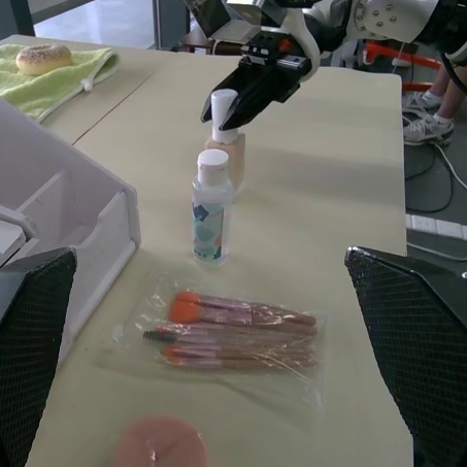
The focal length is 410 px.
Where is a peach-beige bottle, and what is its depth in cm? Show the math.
Location: (231, 141)
Endpoints: (206, 142), (244, 142)
Size in pixels = 244 − 206 = 38 px
Real size ≈ 3.8 cm
Distance from the camera = focal length × real size / size in pixels = 410 × 3.8 / 38 = 41.0 cm
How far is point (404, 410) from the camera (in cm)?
7.6
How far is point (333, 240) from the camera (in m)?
0.365
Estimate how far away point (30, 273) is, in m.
0.077
